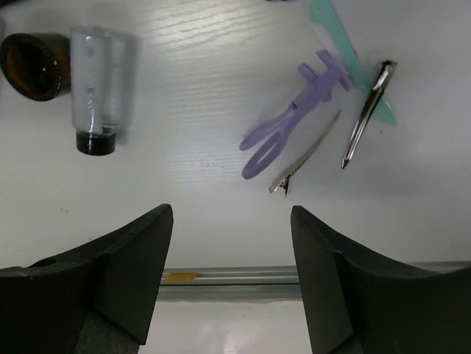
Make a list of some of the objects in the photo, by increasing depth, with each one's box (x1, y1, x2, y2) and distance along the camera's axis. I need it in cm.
- clear plastic bottle: [71, 27, 127, 156]; 19.2 cm
- teal plastic spatula: [310, 0, 397, 125]; 19.3 cm
- brown glass jar: [0, 33, 71, 101]; 20.1 cm
- purple plastic clip: [239, 50, 350, 180]; 21.3 cm

